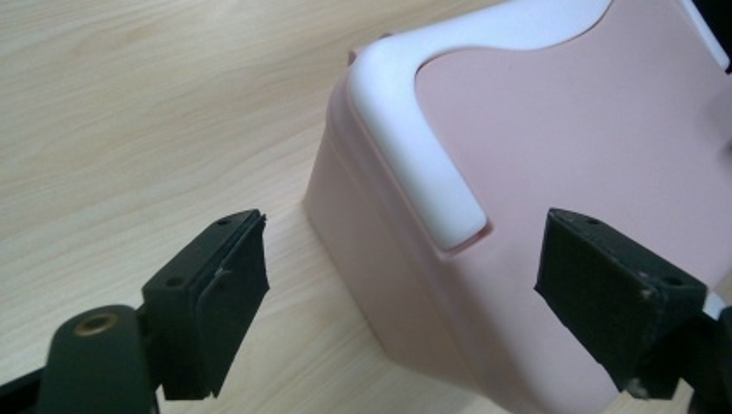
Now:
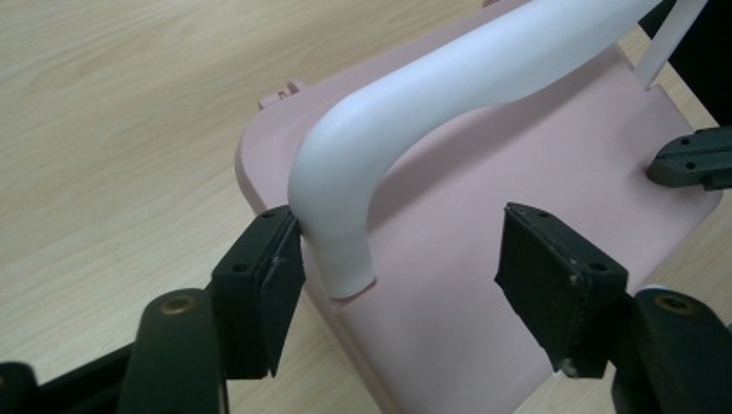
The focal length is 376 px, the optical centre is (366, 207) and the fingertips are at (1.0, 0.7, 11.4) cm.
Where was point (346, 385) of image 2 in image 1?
[386, 379]
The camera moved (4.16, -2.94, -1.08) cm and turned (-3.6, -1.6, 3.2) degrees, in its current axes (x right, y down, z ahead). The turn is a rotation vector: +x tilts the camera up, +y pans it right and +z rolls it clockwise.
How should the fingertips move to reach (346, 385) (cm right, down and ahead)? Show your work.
Same point in image 1: (386, 379)
Lens distortion: small
With the camera's turn undone = (386, 379) rotated by (3.6, 1.6, -3.2) degrees = (405, 350)
Disparity in x = 405 - 346 = 59 px
Pixels from centre = 405 - 366 = 39 px
Depth = (focal length * move right - pixels from centre * move ahead) / disparity = (376 * 4.16 - 39 * (-1.08)) / 59 = (1564.16 - (-42.12)) / 59 = 1606.28 / 59 = 27.2 cm
Right of the camera = (x - centre x) * depth / focal length = (346 - 366) * 27.2 / 376 = -1.4 cm
Down from the camera = (y - centre y) * depth / focal length = (385 - 207) * 27.2 / 376 = 12.9 cm
Offset = (right, down, depth) - fingertips = (-1.4, 12.9, 27.2) - (1.0, 0.7, 11.4) = (-2.4, 12.2, 15.8) cm
Between the fingers? no
